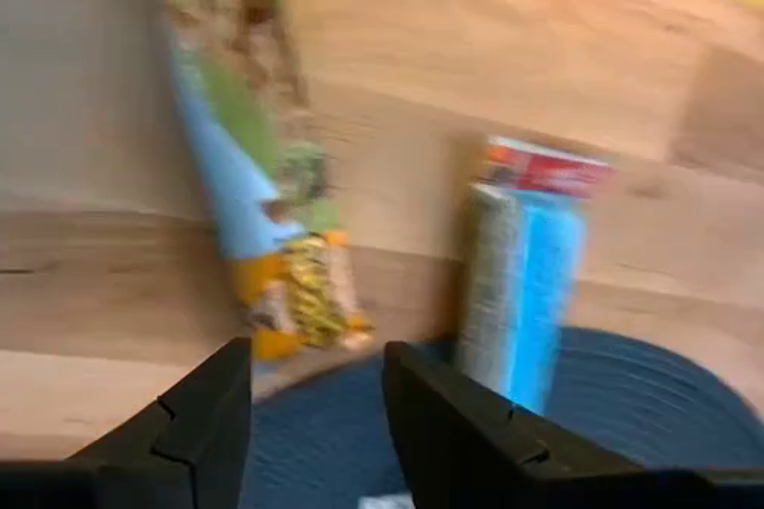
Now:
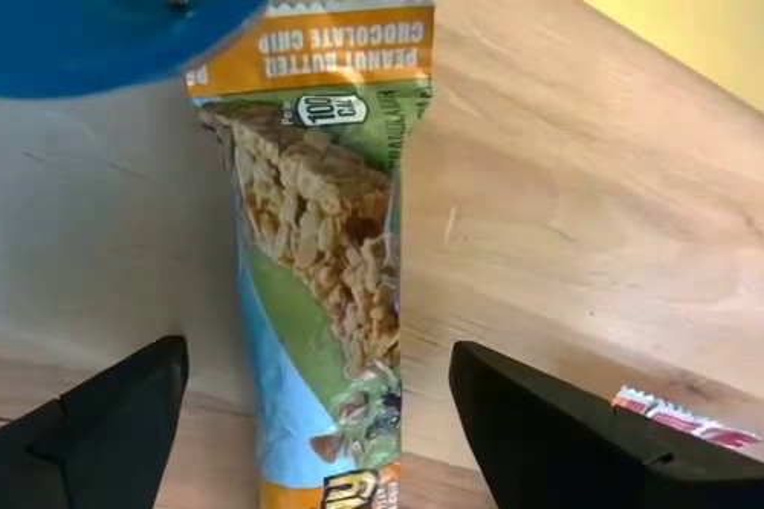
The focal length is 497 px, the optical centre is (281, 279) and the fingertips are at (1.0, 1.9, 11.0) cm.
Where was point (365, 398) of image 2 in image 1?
[296, 164]
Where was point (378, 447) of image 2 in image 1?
[318, 211]
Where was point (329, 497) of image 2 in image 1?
[287, 261]
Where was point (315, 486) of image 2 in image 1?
[272, 251]
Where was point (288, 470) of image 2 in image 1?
[243, 238]
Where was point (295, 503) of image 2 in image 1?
[260, 273]
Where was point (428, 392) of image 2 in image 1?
[349, 184]
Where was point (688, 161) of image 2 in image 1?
out of view
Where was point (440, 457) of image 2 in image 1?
[373, 244]
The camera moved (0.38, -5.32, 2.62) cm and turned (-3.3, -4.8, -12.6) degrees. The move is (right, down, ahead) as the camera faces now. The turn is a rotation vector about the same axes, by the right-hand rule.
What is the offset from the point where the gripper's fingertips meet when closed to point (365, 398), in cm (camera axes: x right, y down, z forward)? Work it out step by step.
Match in image 1: (296, 164)
Lens distortion: small
With the camera's turn undone = (296, 164) rotated by (3.3, 4.8, 12.6) degrees = (367, 143)
Parallax in y = 143 - 398 = -255 px
Pixels from centre = 143 - 279 = -136 px
Depth = (focal length * move down - pixels from centre * move ahead) / parallax = (497 * (-5.32) - (-136) * 2.62) / (-255) = (-2644.04 - (-356.32)) / (-255) = -2287.72 / (-255) = 9.0 cm
Right of the camera = (x - centre x) * depth / focal length = (365 - 281) * 9.0 / 497 = 1.5 cm
Down from the camera = (y - centre y) * depth / focal length = (398 - 279) * 9.0 / 497 = 2.2 cm
From the fingertips = (right, down, depth) - fingertips = (1.5, 2.2, 9.0) - (1.0, 1.9, 11.0) = (0.5, 0.3, -2.0) cm
Between the fingers? yes
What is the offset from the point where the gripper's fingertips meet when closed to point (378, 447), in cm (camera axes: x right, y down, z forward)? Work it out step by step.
Match in image 1: (318, 211)
Lens distortion: small
With the camera's turn undone = (318, 211) rotated by (3.3, 4.8, 12.6) degrees = (378, 195)
Parallax in y = 195 - 447 = -252 px
Pixels from centre = 195 - 279 = -84 px
Depth = (focal length * move down - pixels from centre * move ahead) / parallax = (497 * (-5.32) - (-84) * 2.62) / (-252) = (-2644.04 - (-220.08)) / (-252) = -2423.96 / (-252) = 9.6 cm
Right of the camera = (x - centre x) * depth / focal length = (378 - 281) * 9.6 / 497 = 1.9 cm
Down from the camera = (y - centre y) * depth / focal length = (447 - 279) * 9.6 / 497 = 3.2 cm
From the fingertips = (right, down, depth) - fingertips = (1.9, 3.2, 9.6) - (1.0, 1.9, 11.0) = (0.9, 1.3, -1.4) cm
Between the fingers? yes
